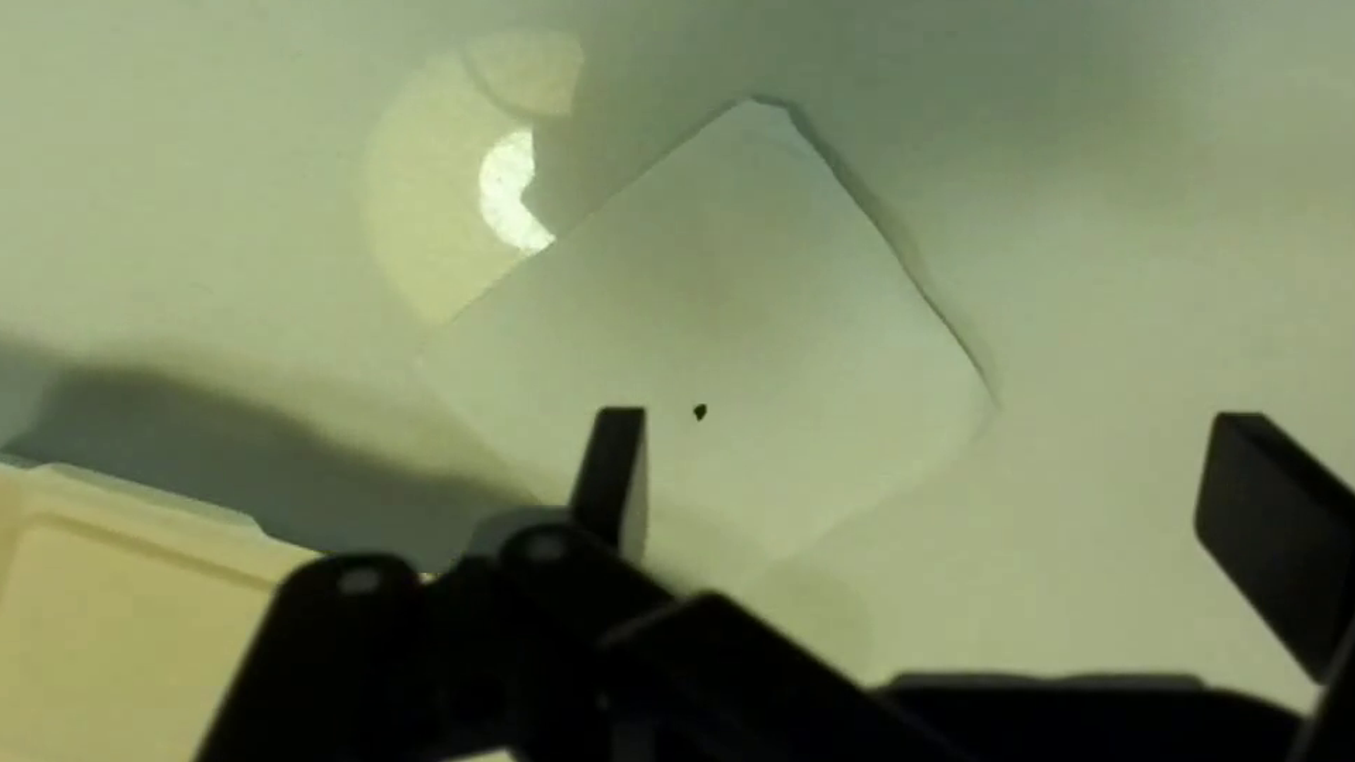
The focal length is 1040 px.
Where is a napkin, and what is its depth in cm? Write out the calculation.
Position in the image: (720, 306)
Edge pixels: (591, 219), (822, 532)
Size in pixels = √((822 − 591)² + (532 − 219)²) = 389 px
Physical size ≈ 11.7 cm
Distance = focal length × physical size / size in pixels = 1040 × 11.7 / 389 = 31.3 cm
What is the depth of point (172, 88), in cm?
25.6
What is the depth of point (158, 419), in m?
0.28
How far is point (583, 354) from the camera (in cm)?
28.7
